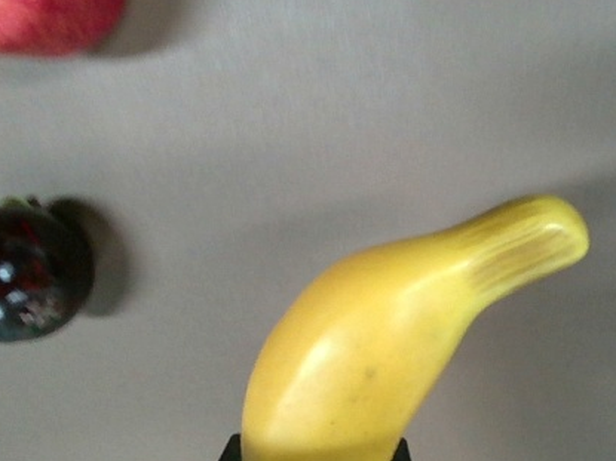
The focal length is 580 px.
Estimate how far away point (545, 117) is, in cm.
21.0
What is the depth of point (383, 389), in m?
0.122
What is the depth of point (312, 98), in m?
0.226
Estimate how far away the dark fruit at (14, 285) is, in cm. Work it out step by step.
Real size ≈ 6.0 cm
Edges: (14, 202), (14, 341)
Apparent size = 341 - 202 = 139 px
Distance = focal length · real size / apparent size = 580 · 6.0 / 139 = 25.0 cm
